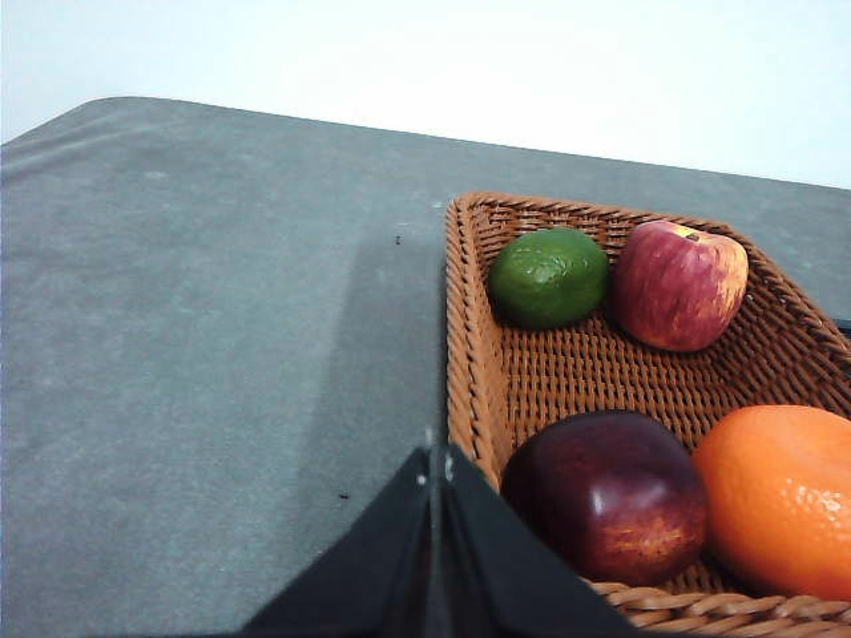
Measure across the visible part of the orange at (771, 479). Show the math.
Real size ~ 6.9 cm
Opposite edges: (771, 406), (771, 588)
Apparent size = 588 - 406 = 182 px
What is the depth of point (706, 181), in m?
0.698
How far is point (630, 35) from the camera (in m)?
0.647
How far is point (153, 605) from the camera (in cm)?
20.9
